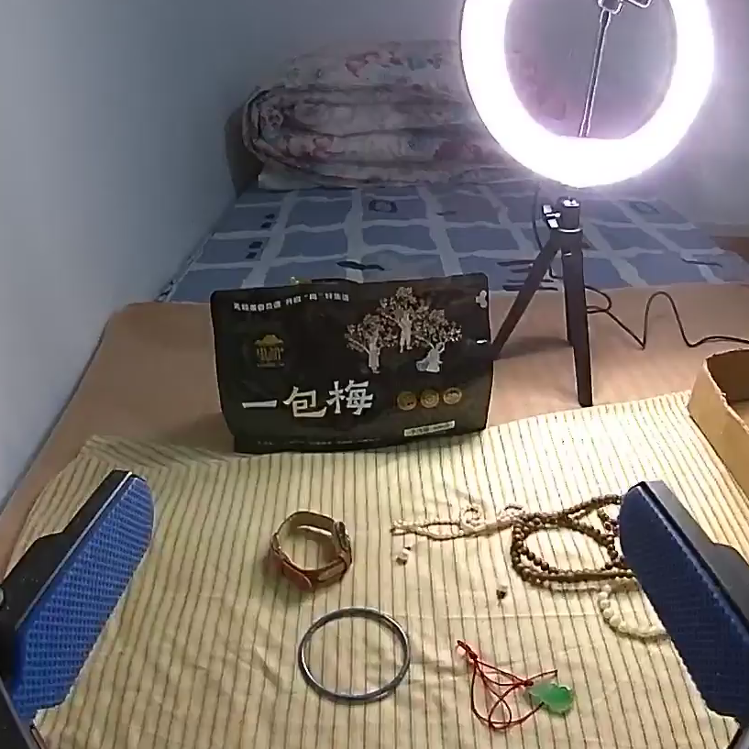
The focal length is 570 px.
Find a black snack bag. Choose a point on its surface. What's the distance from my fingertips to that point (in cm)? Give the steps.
Where the fingertips would meet: at (378, 466), depth ~ 13.1 cm
Black snack bag: at (319, 367), depth ~ 47.7 cm
Ahead = object depth - fingertip depth = 47.7 - 13.1 = 34.6 cm
Right of the fingertips ~ -5.0 cm
Down from the fingertips ~ 0.5 cm
Total distance = sqrt(ahead**2 + right**2 + down**2) = sqrt(34.6**2 + (-5.0)**2 + 0.5**2) = 35.0 cm
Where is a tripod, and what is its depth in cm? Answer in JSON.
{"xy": [563, 222], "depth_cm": 51.6}
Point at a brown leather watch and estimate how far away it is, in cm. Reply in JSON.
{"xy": [313, 524], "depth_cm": 41.0}
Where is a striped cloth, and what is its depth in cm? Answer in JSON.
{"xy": [192, 740], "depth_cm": 25.7}
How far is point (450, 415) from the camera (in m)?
0.495
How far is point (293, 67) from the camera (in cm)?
119.2
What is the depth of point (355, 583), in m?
0.372
